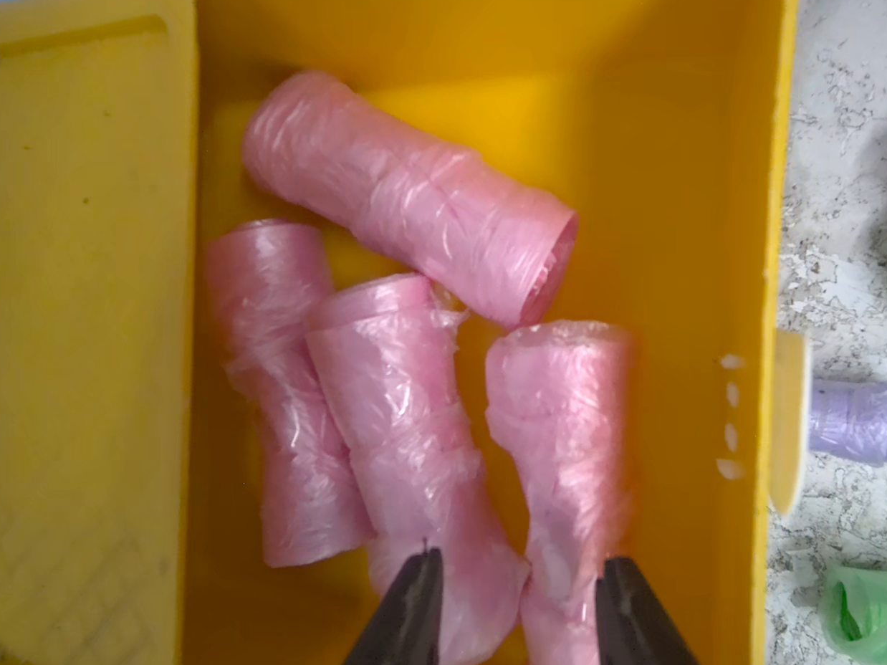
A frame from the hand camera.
Q1. In your own frame, how far and which ways do you need to move to touch the pulled-out top drawer seen at <779, 87>, in inches? Round it. Number only. Positive means right and down and forward.
A1. [+2, -3, +1]

